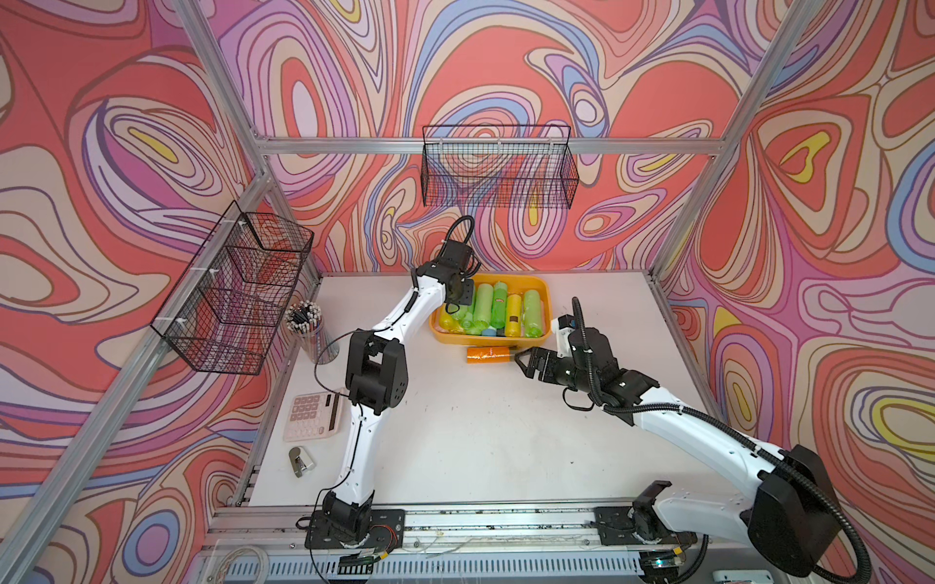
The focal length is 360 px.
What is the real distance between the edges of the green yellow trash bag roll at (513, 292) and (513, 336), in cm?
14.0
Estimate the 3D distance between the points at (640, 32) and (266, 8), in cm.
76.5
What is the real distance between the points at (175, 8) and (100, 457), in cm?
80.2
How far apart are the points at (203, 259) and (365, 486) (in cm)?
55.8
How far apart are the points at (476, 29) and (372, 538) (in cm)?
107.8
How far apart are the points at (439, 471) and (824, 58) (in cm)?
113.6
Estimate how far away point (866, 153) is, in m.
0.60
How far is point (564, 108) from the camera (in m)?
0.88
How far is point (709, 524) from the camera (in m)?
0.54
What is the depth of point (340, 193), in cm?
102.8
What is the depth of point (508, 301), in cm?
104.9
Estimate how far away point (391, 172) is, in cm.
98.8
